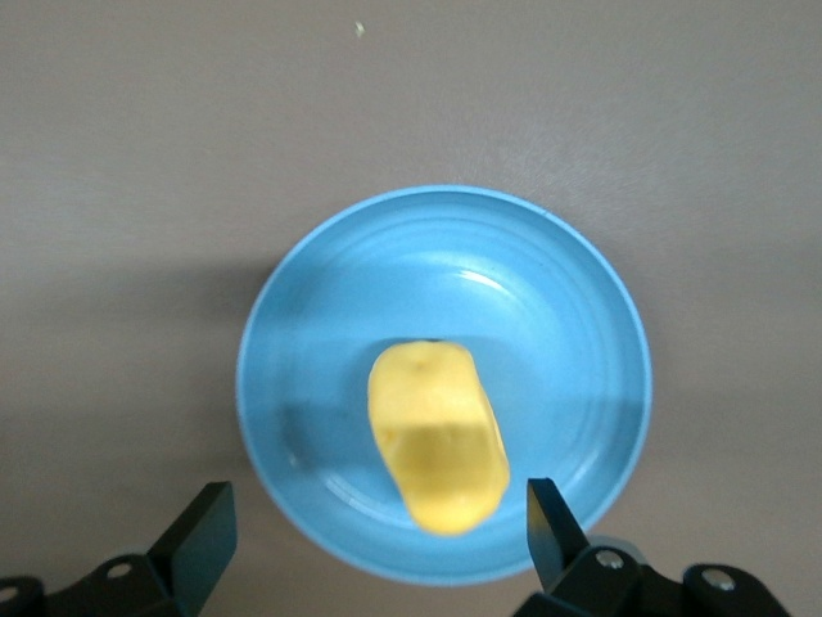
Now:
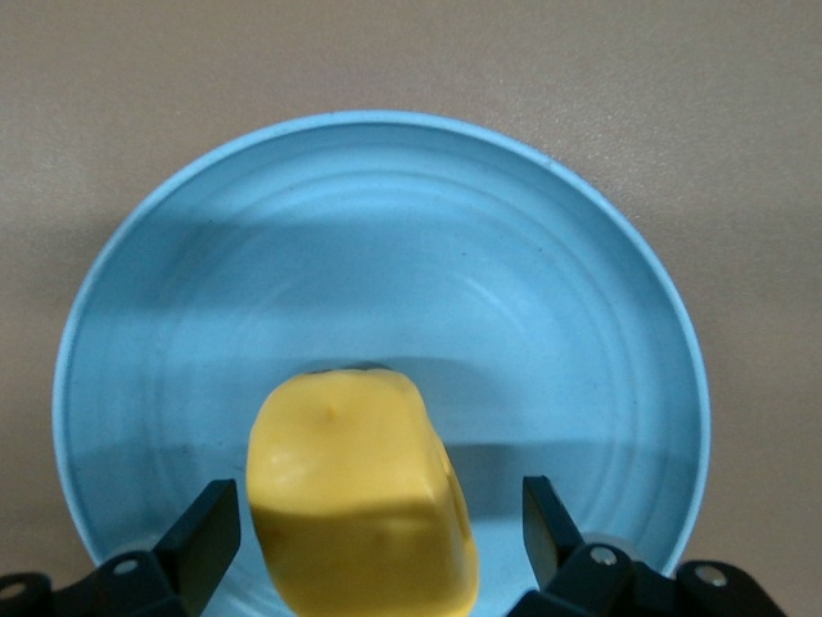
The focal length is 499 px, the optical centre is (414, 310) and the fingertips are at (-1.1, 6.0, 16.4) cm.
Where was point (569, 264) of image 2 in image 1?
[560, 273]
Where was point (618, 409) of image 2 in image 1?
[595, 366]
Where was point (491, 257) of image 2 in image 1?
[510, 270]
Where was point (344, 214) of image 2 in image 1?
[416, 246]
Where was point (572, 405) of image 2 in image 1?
[565, 365]
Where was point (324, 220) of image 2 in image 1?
[403, 251]
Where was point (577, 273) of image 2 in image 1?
[565, 279]
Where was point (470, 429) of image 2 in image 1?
[500, 382]
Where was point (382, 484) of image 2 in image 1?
[453, 405]
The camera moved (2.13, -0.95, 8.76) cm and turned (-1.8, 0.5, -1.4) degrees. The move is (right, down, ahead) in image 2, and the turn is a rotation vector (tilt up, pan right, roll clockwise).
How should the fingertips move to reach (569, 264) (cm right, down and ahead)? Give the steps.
Same point in image 1: (560, 273)
Lens distortion: small
With the camera's turn undone = (560, 273) rotated by (1.8, -0.5, 1.4) degrees = (557, 261)
Shift in x = 557 - 569 = -12 px
Pixels from centre = 557 - 414 = 143 px
Depth = (focal length * move right - pixels from centre * move ahead) / shift = (499 * 2.13 - 143 * 8.76) / (-12) = (1062.87 - 1252.68) / (-12) = -189.81 / (-12) = 15.8 cm
Right of the camera = (x - centre x) * depth / focal length = (569 - 414) * 15.8 / 499 = 4.9 cm
Down from the camera = (y - centre y) * depth / focal length = (264 - 310) * 15.8 / 499 = -1.5 cm
From the fingertips = (right, down, depth) - fingertips = (4.9, -1.5, 15.8) - (-1.1, 6.0, 16.4) = (6.0, -7.5, -0.6) cm
If I closed now, would that point be between the fingertips? no
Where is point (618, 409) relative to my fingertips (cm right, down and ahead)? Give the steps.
Same point in image 1: (595, 366)
Lens distortion: small
With the camera's turn undone = (595, 366) rotated by (1.8, -0.5, 1.4) degrees = (588, 354)
Shift in y = 354 - 409 = -55 px
Pixels from centre = 354 - 310 = 44 px
Depth = (focal length * move down - pixels from centre * move ahead) / shift = (499 * (-0.95) - 44 * 8.76) / (-55) = (-474.05 - 385.44) / (-55) = -859.49 / (-55) = 15.6 cm
Right of the camera = (x - centre x) * depth / focal length = (618 - 414) * 15.6 / 499 = 6.4 cm
Down from the camera = (y - centre y) * depth / focal length = (409 - 310) * 15.6 / 499 = 3.1 cm
From the fingertips = (right, down, depth) - fingertips = (6.4, 3.1, 15.6) - (-1.1, 6.0, 16.4) = (7.5, -2.9, -0.8) cm
If I closed now, would that point be between the fingertips? no
